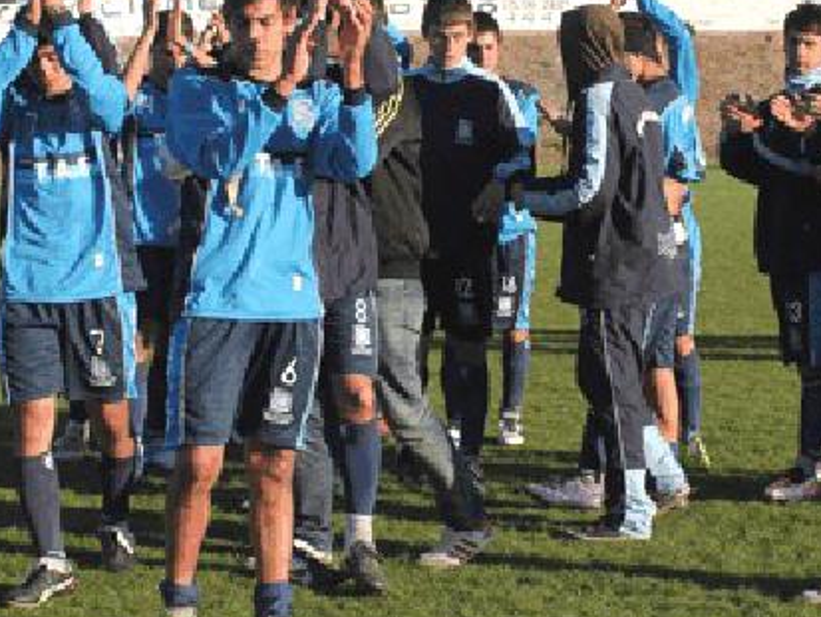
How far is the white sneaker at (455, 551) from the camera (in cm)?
760.5
